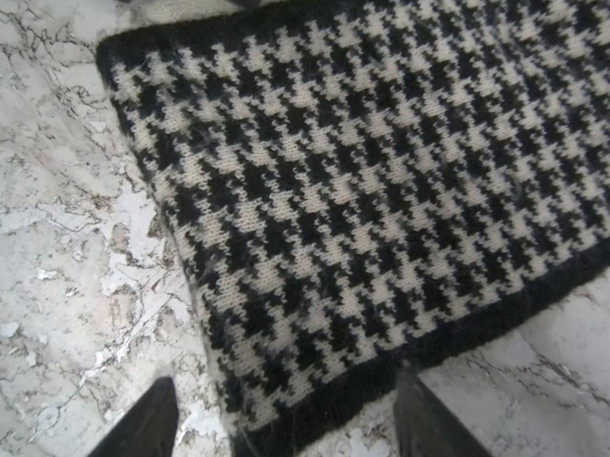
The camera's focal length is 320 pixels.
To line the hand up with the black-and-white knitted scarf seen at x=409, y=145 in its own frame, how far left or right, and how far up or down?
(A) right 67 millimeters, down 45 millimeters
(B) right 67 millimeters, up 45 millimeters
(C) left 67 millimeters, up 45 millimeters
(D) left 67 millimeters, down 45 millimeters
(B)

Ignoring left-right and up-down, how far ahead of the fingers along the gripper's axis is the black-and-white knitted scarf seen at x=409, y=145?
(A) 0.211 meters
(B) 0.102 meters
(B)

